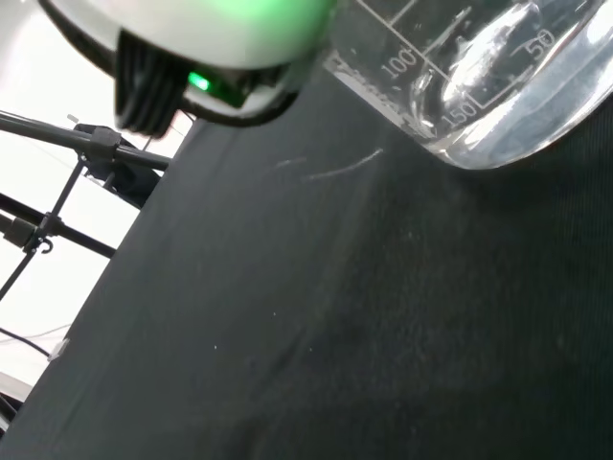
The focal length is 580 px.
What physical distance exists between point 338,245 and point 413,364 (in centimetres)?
6.9

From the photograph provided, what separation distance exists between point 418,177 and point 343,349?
0.056 meters

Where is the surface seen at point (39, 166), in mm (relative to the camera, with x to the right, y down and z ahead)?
(-1172, -283, 2572)

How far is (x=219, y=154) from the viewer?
1.519 feet

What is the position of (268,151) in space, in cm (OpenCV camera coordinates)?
(-2.3, -4.6, 33.6)

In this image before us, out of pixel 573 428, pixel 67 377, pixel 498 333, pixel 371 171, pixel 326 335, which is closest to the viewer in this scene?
pixel 573 428

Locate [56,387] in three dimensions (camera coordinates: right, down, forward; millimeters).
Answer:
(-194, 121, 454)

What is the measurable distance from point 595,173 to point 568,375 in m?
0.042

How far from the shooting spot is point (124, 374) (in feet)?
1.030

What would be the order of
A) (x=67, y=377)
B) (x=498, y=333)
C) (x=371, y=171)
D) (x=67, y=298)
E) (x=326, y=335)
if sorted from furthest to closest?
(x=67, y=298)
(x=67, y=377)
(x=371, y=171)
(x=326, y=335)
(x=498, y=333)

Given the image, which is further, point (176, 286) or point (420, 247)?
point (176, 286)

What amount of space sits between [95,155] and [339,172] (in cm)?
57.7

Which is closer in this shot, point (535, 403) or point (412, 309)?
point (535, 403)

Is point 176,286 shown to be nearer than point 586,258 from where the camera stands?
No

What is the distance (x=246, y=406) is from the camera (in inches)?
6.93

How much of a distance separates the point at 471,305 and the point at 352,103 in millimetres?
159

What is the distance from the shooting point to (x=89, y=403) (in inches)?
13.29

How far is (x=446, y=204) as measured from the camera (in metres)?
0.150

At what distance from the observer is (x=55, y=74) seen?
3.898 m

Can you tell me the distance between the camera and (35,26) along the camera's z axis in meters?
3.911

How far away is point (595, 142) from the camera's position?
0.119 m

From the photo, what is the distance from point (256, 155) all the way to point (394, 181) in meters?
0.189

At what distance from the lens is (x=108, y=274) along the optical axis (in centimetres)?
58.0
